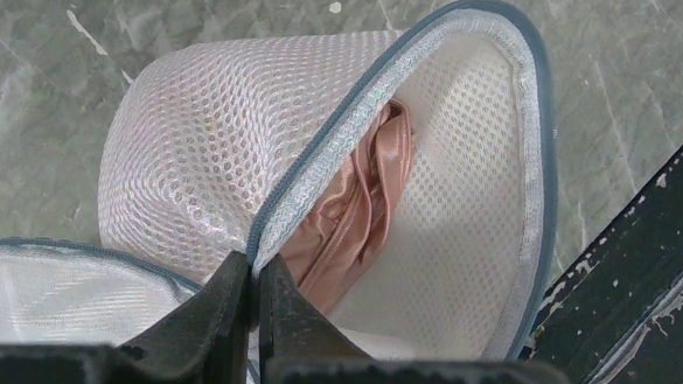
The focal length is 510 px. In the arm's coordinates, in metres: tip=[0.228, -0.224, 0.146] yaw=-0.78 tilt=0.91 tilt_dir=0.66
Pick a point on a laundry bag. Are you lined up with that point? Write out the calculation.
Laundry bag: pixel (250, 117)
Going straight down, the gripper lands at: (226, 235)
Error right in the image: about -0.001 m
Error up in the image: about 0.044 m
Image right, in the arm's axes = (cos(yaw), sin(yaw)) = (cos(-0.78), sin(-0.78)) = (0.711, -0.703)
Image up, in the arm's axes = (-sin(yaw), cos(yaw)) = (0.703, 0.711)
Move = error right * image right + error up * image up = -0.001 * (0.711, -0.703) + 0.044 * (0.703, 0.711) = (0.030, 0.032) m
Target = tip + move = (0.228, -0.224) + (0.030, 0.032) = (0.258, -0.192) m
Length of the move = sqrt(0.030^2 + 0.032^2) = 0.044 m
Lined up (within 0.02 m)? 0.044 >= 0.02, so no
